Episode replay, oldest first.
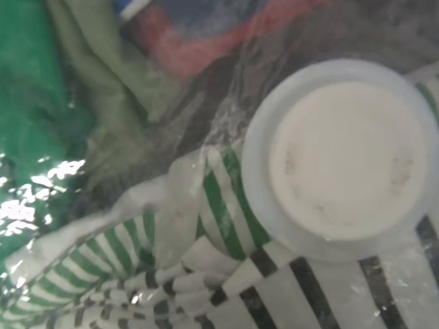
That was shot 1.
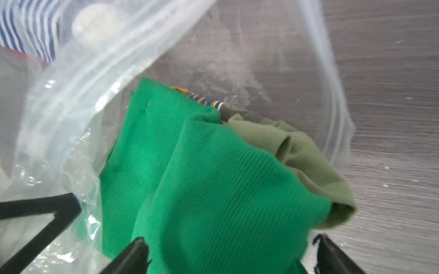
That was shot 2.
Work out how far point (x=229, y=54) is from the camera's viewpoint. It's about 214 mm away.
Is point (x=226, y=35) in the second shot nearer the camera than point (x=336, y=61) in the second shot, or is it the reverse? point (x=336, y=61) in the second shot
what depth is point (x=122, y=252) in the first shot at Roughly 118 mm from the viewpoint.
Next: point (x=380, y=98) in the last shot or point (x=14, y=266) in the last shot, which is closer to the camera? Point (x=14, y=266) in the last shot is in front.
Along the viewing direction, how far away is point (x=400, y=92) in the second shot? Somewhere near 156 mm.
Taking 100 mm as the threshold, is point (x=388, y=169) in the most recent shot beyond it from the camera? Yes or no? Yes
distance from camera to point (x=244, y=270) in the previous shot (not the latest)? It's about 108 mm away.
